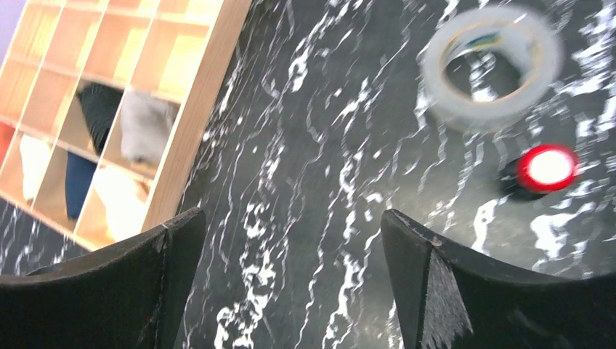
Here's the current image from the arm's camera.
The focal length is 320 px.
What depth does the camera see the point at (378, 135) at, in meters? It's about 0.351 meters away.
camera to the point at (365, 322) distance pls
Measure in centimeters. 32.6 centimeters.
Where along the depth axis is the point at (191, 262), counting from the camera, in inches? I'd estimate 5.2 inches.
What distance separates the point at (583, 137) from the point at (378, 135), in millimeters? Roughly 186 millimeters in a straight line.
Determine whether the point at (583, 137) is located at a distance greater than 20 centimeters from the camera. yes
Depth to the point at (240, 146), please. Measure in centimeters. It's about 41.4 centimeters away.
